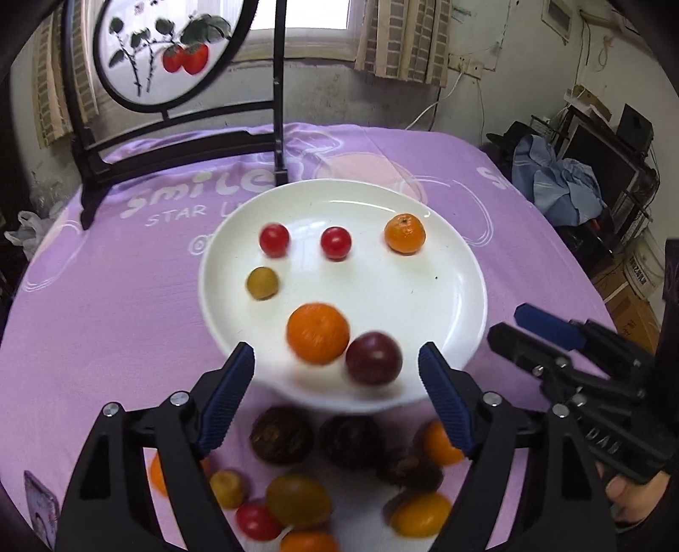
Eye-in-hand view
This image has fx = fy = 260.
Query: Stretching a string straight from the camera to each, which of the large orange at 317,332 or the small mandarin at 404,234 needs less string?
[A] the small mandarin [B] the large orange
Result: [B]
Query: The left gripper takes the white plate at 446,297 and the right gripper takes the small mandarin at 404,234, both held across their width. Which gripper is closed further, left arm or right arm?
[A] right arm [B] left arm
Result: [A]
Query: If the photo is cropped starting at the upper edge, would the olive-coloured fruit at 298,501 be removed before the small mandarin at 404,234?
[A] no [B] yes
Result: [A]
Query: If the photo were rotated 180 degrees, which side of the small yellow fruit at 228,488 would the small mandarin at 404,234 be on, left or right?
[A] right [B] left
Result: [B]
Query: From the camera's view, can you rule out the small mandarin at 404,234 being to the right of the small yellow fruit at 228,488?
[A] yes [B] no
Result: [B]
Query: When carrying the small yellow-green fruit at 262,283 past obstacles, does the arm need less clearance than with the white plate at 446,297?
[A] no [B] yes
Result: [B]
